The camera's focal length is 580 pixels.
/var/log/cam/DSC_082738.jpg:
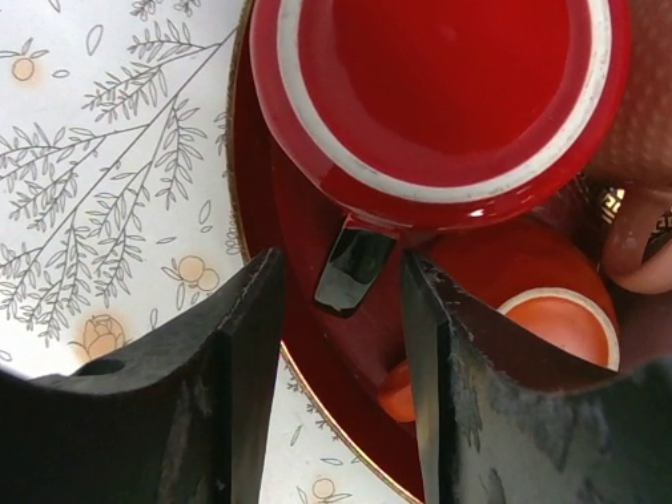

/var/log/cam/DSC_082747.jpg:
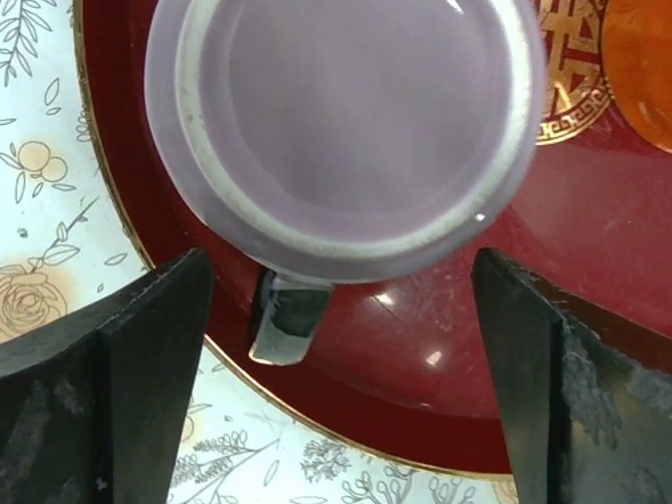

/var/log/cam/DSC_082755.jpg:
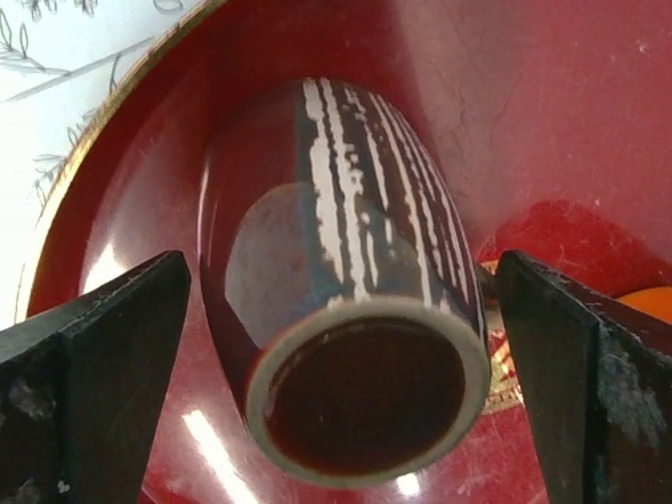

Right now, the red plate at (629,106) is 0.104 m from the gripper tips.
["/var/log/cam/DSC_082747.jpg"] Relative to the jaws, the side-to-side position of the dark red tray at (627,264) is 0.111 m right.
